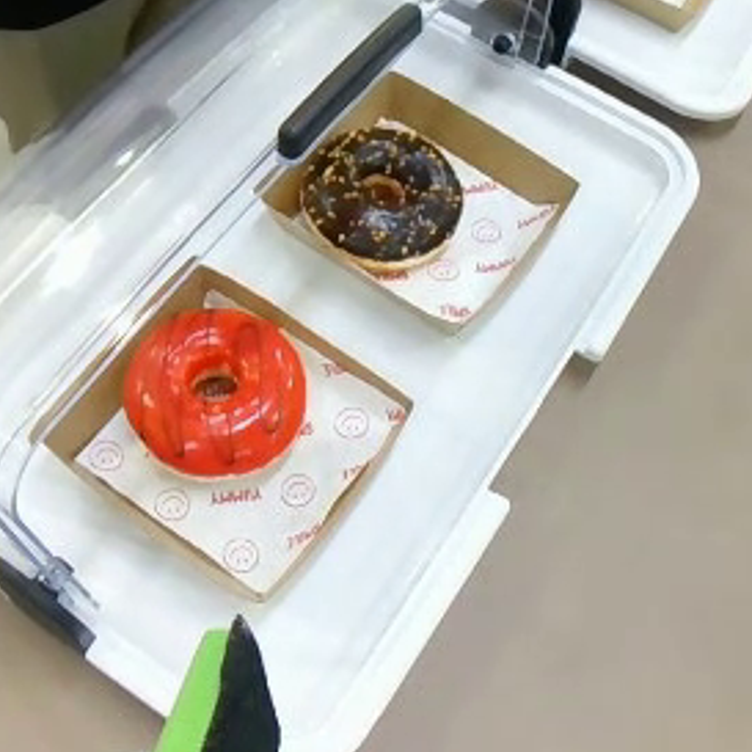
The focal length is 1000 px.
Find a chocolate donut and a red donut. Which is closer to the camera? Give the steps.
Chocolate donut: at (378, 188), depth ≈ 56.8 cm
Red donut: at (213, 381), depth ≈ 50.0 cm
Comparison: 50.0 < 56.8
Closer to the camera: red donut
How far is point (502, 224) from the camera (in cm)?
59.1
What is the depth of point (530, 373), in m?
0.544
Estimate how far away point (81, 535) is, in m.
0.469
